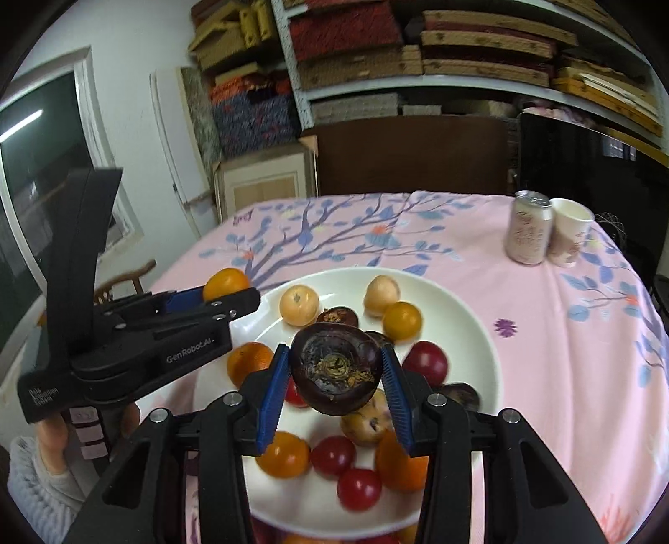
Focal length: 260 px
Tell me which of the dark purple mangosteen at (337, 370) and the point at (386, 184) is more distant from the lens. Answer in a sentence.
The point at (386, 184) is deeper.

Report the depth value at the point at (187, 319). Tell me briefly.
About 114 millimetres.

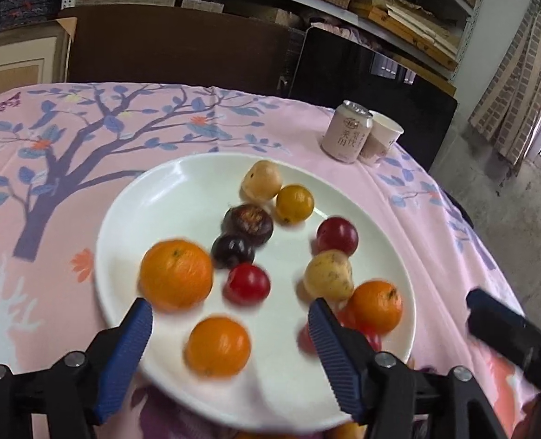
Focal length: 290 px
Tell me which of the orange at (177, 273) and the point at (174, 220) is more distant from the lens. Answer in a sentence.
The point at (174, 220) is deeper.

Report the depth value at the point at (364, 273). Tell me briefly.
About 263 millimetres.

